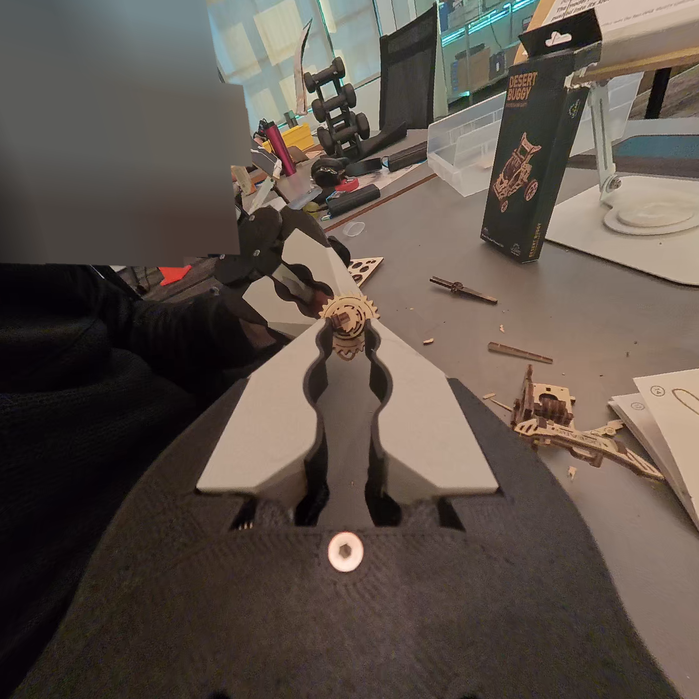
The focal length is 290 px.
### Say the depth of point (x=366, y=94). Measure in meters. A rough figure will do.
The camera is 4.29 meters from point (x=366, y=94).

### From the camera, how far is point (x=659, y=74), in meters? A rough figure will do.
About 1.24 meters.

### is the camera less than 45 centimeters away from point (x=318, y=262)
yes

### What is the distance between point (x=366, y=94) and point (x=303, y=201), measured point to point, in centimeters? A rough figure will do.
approx 486 centimeters

